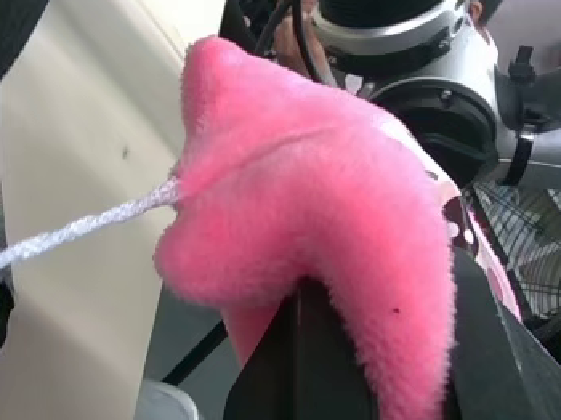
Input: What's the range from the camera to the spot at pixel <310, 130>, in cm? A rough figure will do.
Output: Approximately 8cm.
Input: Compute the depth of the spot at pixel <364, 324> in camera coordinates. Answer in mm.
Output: About 62mm.
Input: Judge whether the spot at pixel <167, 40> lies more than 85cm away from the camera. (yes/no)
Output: No.
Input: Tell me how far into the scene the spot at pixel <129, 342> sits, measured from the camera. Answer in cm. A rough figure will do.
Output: 20cm from the camera.
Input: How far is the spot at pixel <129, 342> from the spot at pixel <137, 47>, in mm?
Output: approx 180mm
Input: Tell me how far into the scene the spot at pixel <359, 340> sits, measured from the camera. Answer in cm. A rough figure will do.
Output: Looks like 6cm.
